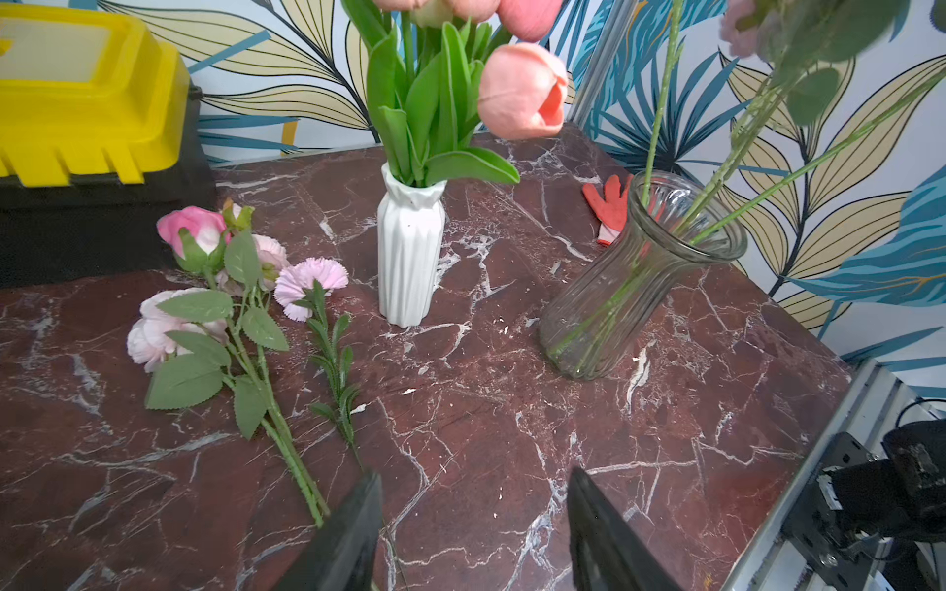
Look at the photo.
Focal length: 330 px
The lateral correction needed for the pink tulip @ column 523, row 82 is to the right.
The lateral correction needed for the white ribbed vase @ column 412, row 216 is to the left.
Looking down the gripper's axis, the fingertips are behind the pink tulip @ column 523, row 82 by 0.094 meters.
The remaining forward travel before the fingers are even with the white ribbed vase is 0.212 meters.
